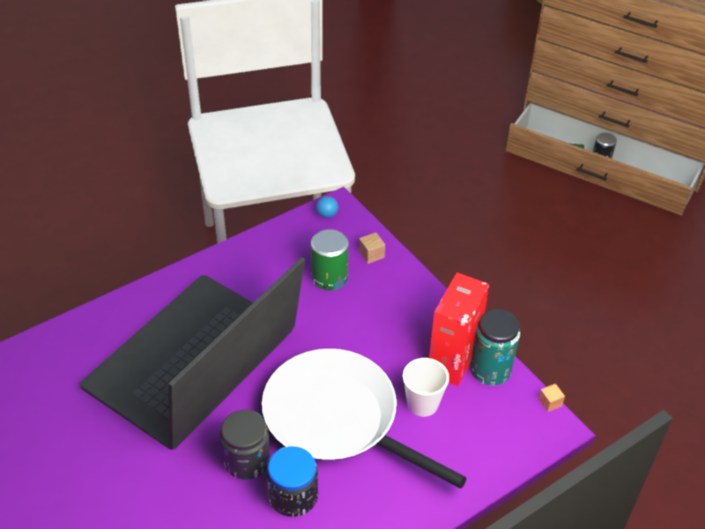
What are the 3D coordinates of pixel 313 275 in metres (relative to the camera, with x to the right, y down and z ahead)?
(-0.080, 0.022, 2.017)

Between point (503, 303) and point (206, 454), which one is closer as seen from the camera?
point (206, 454)

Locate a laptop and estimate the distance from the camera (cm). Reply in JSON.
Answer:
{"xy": [180, 341], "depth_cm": 191.3}

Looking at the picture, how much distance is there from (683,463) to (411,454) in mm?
1387

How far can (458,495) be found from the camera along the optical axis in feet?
5.600

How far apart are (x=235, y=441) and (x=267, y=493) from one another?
0.121m

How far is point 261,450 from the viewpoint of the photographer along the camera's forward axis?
5.486ft

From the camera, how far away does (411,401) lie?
1.793 metres

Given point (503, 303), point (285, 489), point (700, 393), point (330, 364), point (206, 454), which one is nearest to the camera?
point (285, 489)

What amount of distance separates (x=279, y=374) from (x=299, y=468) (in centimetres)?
24.8

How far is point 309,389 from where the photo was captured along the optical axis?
185.1 centimetres

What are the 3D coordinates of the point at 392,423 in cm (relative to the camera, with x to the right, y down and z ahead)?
(7.3, 28.9, 180.6)

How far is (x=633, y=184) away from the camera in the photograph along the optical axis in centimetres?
348.9

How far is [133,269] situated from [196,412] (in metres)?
1.593

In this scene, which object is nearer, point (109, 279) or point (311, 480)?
point (311, 480)

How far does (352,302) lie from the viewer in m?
2.005

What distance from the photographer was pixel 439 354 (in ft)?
5.993

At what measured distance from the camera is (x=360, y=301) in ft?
6.589

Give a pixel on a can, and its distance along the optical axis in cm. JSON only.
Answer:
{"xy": [330, 259], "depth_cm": 195.4}
